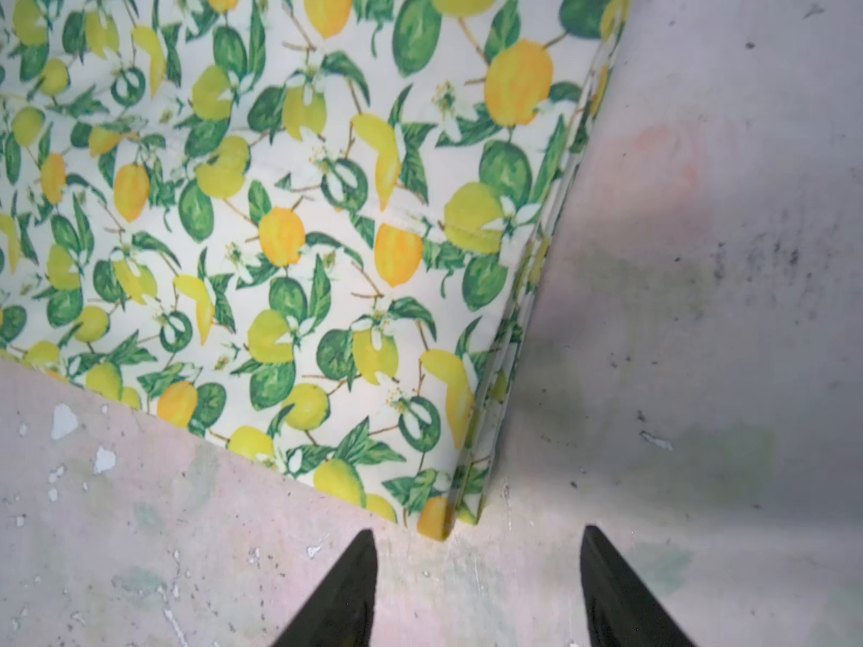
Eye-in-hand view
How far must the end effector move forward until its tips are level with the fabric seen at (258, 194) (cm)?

9cm.

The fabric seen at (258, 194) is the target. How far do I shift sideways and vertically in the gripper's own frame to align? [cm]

Left 9cm; up 7cm.

